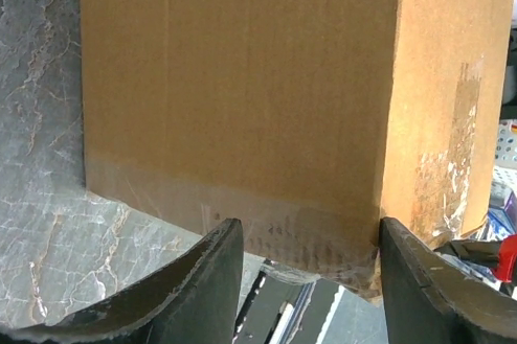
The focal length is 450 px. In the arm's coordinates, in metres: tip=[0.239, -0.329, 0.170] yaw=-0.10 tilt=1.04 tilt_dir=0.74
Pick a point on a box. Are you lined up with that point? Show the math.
Box: pixel (295, 36)
Going straight down, the gripper lands at: (204, 197)
Error right in the image ≈ 0.007 m
Error up in the image ≈ 0.061 m
Image right, in the arm's axes = (cos(yaw), sin(yaw)) = (cos(-0.10), sin(-0.10)) = (0.995, -0.100)
Image up, in the arm's axes = (-sin(yaw), cos(yaw)) = (0.100, 0.995)
Move = error right × image right + error up × image up = 0.007 × (0.995, -0.100) + 0.061 × (0.100, 0.995) = (0.013, 0.060) m
New position = tip + move = (0.239, -0.329) + (0.013, 0.060) = (0.252, -0.269) m
Length of the move = √(0.013² + 0.060²) = 0.061 m
Lined up (within 0.02 m)? 0.061 ≥ 0.02, so no
